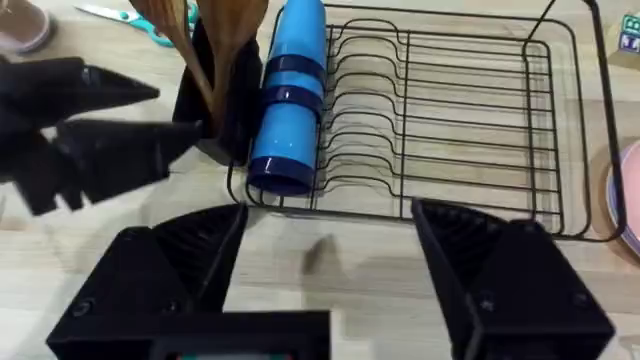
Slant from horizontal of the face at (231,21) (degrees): 69
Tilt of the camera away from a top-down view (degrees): 16
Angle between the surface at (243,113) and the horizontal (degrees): 84
